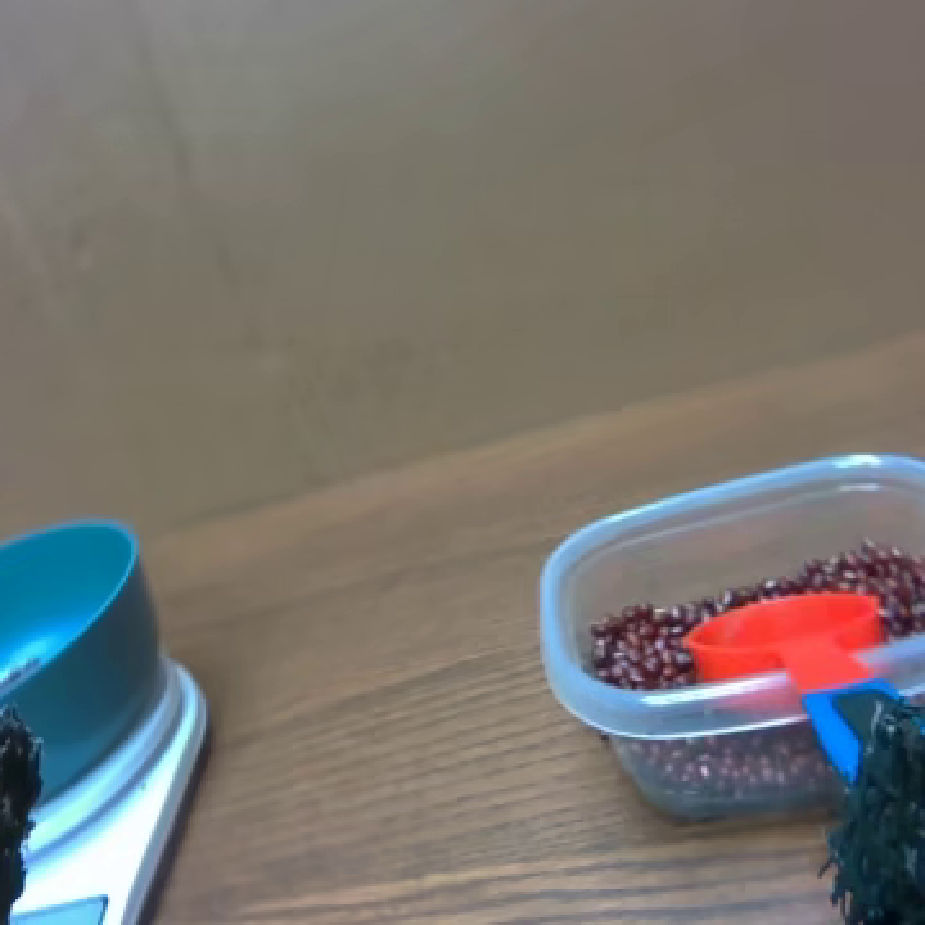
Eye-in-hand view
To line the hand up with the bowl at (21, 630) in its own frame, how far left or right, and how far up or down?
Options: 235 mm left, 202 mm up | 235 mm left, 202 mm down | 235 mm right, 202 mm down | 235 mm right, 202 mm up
235 mm left, 202 mm down
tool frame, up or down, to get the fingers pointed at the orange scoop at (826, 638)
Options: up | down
down
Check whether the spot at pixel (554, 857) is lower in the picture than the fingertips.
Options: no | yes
yes
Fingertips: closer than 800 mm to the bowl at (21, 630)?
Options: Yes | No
Yes
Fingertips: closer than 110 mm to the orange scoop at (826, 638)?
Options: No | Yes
No
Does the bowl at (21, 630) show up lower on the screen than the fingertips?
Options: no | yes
no
